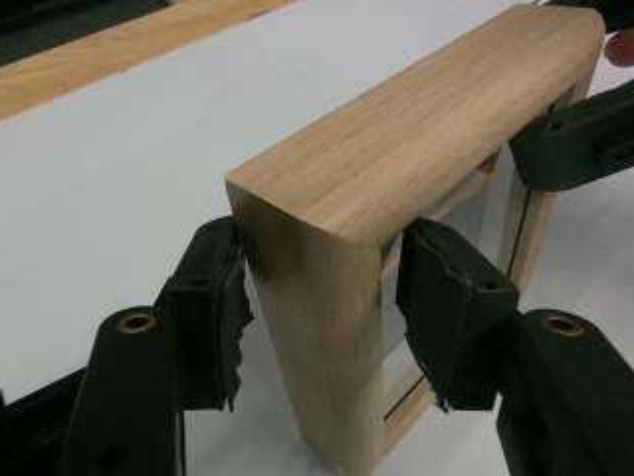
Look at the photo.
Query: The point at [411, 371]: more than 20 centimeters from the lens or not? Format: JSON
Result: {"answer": false}
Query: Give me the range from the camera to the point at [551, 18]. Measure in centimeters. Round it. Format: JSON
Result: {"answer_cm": 12}
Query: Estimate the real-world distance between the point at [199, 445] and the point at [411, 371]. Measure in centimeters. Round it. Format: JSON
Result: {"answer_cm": 9}
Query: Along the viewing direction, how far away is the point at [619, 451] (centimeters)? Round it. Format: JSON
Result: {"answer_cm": 5}
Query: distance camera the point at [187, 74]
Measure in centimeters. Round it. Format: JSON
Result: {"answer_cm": 30}
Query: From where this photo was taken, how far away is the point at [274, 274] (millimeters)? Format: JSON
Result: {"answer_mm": 91}
